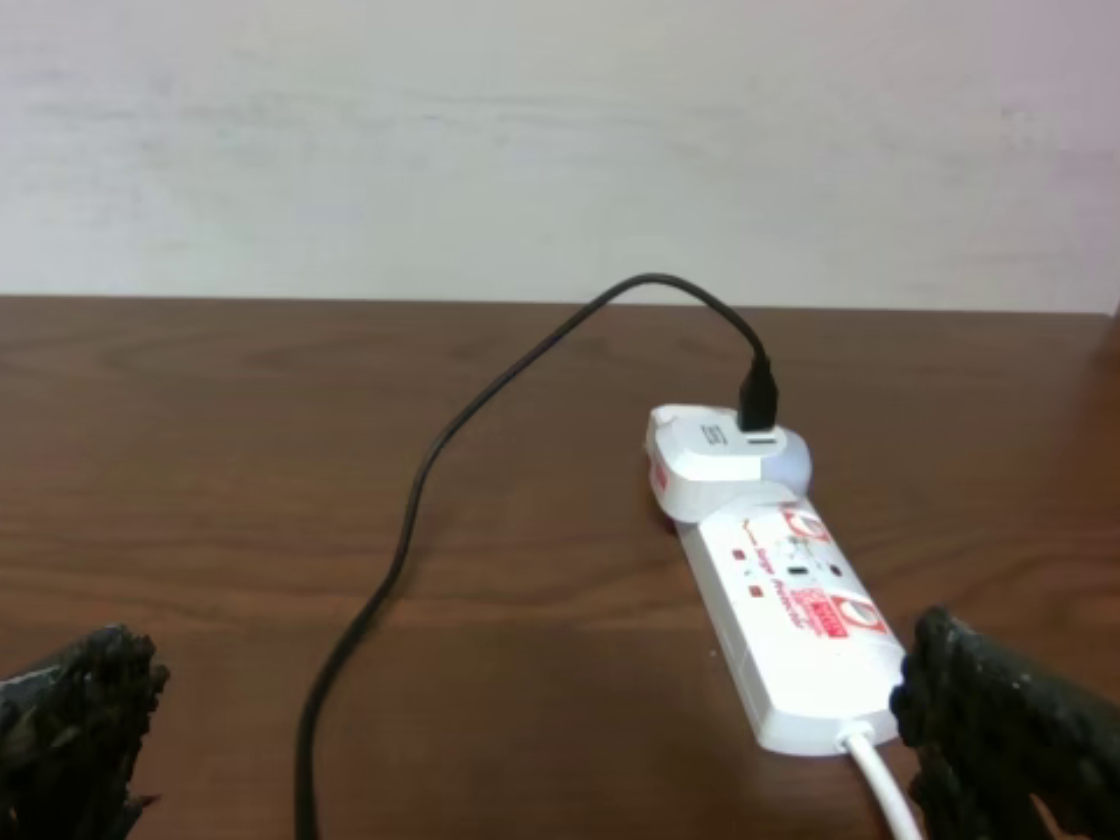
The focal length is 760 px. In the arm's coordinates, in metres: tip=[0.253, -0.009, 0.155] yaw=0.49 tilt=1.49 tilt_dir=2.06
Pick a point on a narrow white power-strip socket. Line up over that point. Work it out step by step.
Narrow white power-strip socket: pixel (813, 652)
Spot straight below the gripper: below the picture
Offset right in the picture ≈ 0.113 m
Offset up in the picture ≈ 0.136 m
Picture right, in the arm's axes = (cos(yaw), sin(yaw)) = (cos(0.49), sin(0.49)) = (0.882, 0.471)
Picture up, in the arm's axes = (-sin(yaw), cos(yaw)) = (-0.471, 0.882)
Move = offset right · picture right + offset up · picture up = 0.113 · (0.882, 0.471) + 0.136 · (-0.471, 0.882) = (0.036, 0.173) m
Goal = tip + move = (0.253, -0.009) + (0.036, 0.173) = (0.289, 0.164) m
Distance to move = √(0.036² + 0.173²) = 0.177 m
Already lined up (within 0.02 m)? 0.177 ≥ 0.02, so no
